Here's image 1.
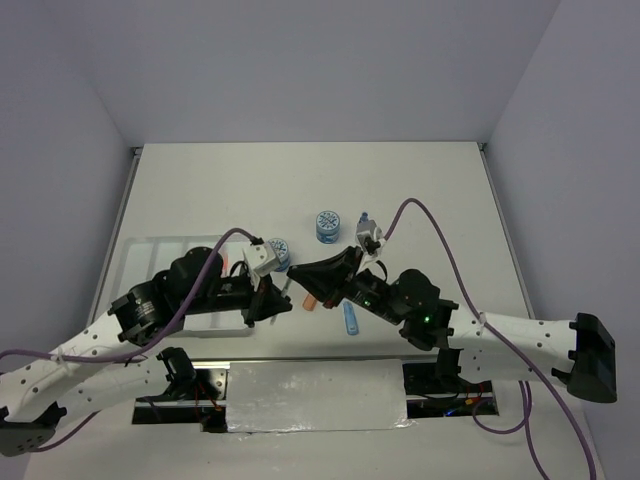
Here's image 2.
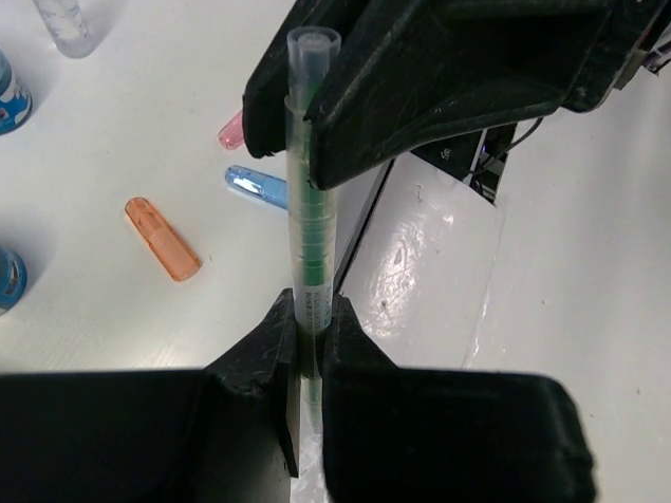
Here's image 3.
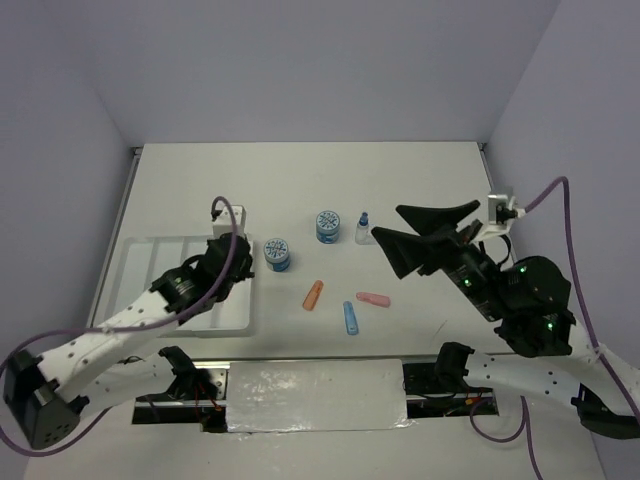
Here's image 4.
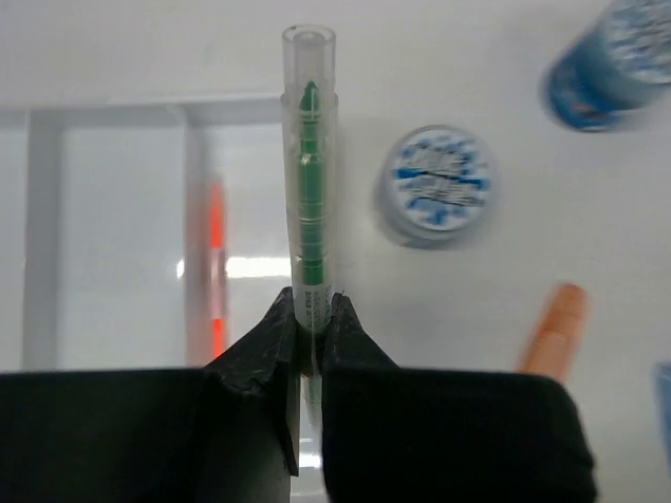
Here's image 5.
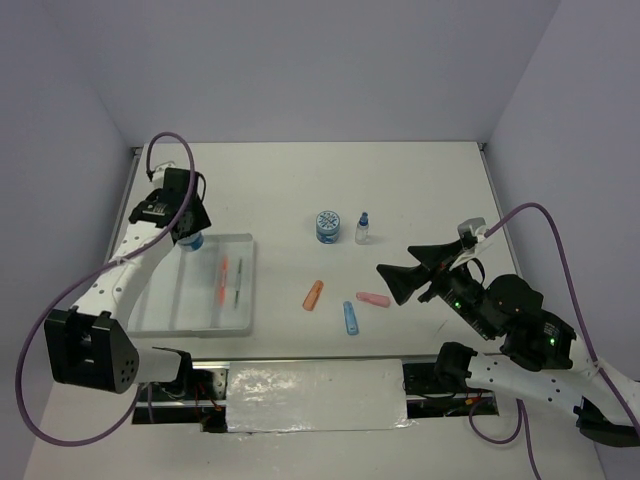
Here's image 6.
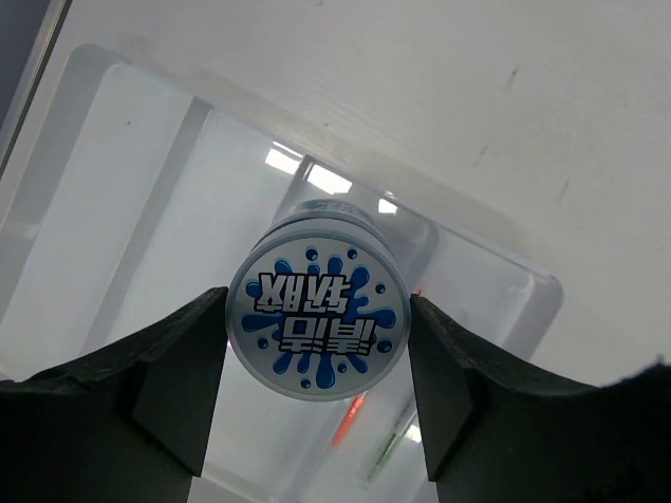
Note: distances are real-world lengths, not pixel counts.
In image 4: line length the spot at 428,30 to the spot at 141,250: 26.9 centimeters.
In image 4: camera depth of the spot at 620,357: 29.7 centimeters.
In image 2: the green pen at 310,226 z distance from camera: 8.5 centimeters.
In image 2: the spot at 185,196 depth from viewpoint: 38.3 centimeters.
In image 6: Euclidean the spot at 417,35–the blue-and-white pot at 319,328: 23.4 centimeters.
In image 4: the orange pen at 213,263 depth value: 28.6 centimeters.
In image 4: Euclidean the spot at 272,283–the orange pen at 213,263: 4.2 centimeters.
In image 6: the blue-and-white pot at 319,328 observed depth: 14.0 centimeters.
